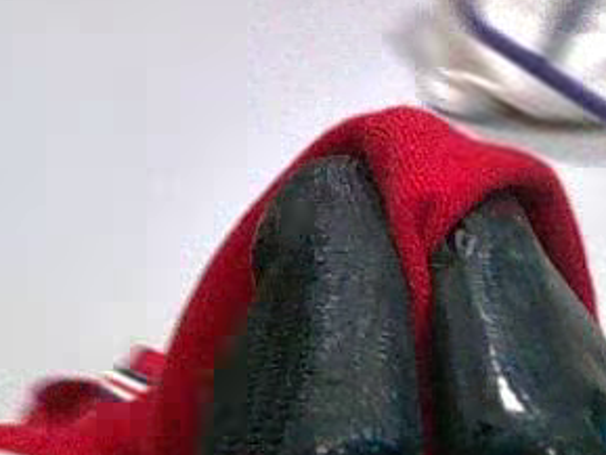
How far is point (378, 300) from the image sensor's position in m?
0.065

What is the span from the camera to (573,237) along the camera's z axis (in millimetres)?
90

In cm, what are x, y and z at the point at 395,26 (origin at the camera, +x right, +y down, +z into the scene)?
(5.5, -12.1, 50.0)

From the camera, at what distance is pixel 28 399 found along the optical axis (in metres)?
0.302

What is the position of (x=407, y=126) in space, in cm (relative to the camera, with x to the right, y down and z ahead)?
(1.0, -1.0, 8.3)

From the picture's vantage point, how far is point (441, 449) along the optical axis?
6.3 cm

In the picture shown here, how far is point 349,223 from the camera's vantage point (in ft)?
0.235

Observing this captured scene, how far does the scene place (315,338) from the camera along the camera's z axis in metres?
0.062

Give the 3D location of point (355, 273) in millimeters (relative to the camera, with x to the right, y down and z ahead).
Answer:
(4, 4, 67)

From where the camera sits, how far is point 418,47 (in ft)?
1.562

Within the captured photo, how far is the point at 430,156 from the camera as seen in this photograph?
7.9 centimetres

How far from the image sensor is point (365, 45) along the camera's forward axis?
484 mm
